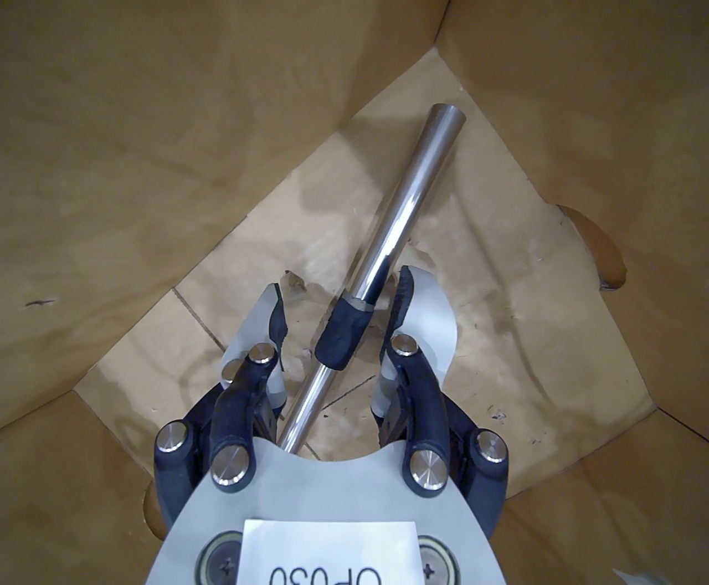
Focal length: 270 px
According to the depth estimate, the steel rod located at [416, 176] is 4.3 in from the camera.
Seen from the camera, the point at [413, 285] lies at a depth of 4.1 in.
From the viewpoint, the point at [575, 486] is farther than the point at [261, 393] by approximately 2.2 in.
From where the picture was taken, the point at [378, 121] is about 4.6 in away.
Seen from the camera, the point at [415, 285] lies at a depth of 4.1 in.
